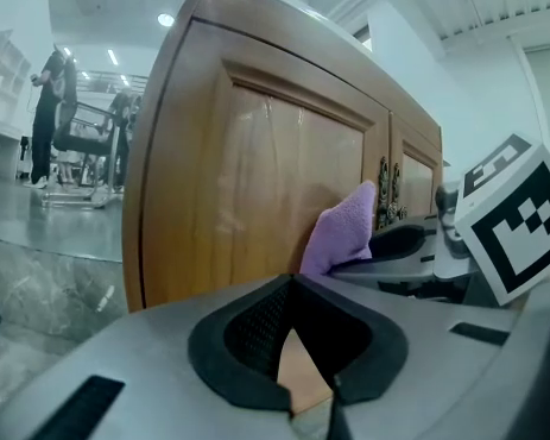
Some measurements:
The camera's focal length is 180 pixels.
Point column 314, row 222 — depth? 18.4 centimeters.
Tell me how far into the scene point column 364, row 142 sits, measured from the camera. 19.6 centimeters.
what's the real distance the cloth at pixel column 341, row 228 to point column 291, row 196 5.4 centimeters.
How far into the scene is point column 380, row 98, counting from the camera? 19.4 centimeters.
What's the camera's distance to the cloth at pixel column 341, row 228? 15.1 centimeters.
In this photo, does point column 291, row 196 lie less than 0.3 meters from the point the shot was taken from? Yes.
